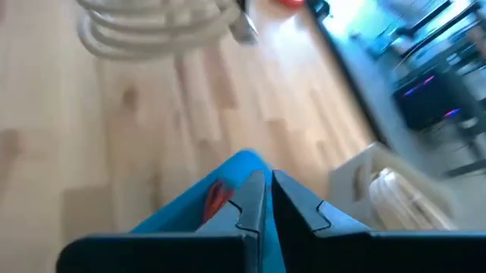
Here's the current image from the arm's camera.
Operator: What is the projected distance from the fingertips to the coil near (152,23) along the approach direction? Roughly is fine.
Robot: around 31 cm
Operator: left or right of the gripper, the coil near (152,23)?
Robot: left
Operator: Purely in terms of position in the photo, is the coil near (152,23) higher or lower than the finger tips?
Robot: higher
